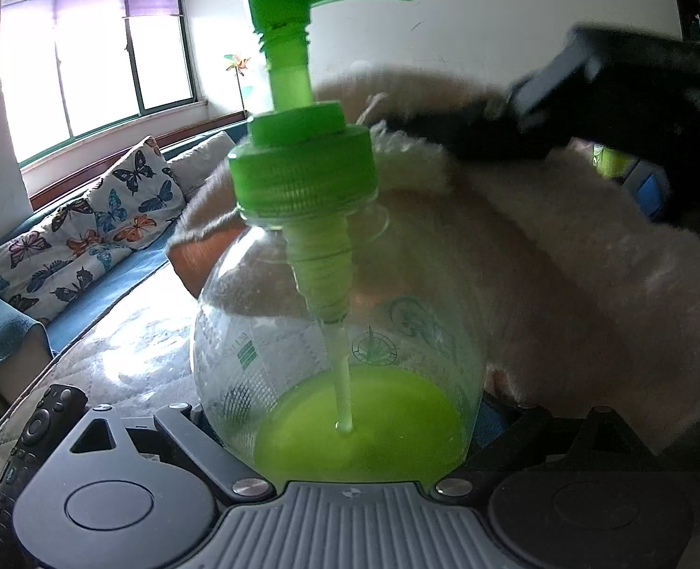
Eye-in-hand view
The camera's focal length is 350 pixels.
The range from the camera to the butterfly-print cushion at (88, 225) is 46 inches.
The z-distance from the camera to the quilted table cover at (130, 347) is 9 inches.
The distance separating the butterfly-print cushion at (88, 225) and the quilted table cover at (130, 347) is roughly 55 inches.
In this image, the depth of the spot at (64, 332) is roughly 31 inches.
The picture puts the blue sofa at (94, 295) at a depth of 38 inches.
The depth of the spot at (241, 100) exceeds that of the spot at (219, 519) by 97 inches.
